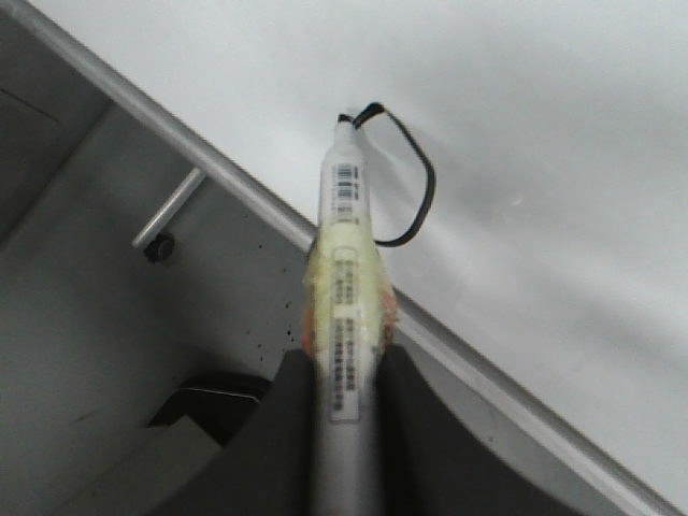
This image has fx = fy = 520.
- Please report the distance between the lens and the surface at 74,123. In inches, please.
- It's 47.3 in away.
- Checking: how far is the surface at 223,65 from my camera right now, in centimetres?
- 20.5 cm.
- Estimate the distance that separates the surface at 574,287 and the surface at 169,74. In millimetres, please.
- About 189 mm.
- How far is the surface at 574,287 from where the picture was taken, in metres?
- About 0.156 m.
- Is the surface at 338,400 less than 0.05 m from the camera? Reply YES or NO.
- NO
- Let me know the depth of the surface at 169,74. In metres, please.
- Roughly 0.236 m.
